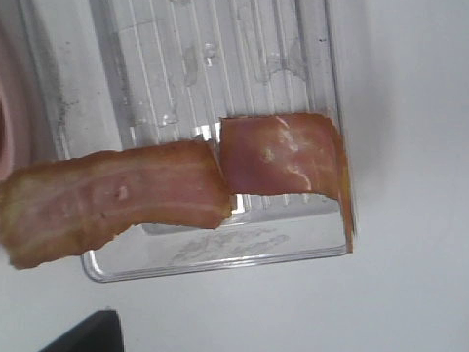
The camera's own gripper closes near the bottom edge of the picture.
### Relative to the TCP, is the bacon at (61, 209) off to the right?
no

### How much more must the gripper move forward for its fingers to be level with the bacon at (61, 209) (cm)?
10.5

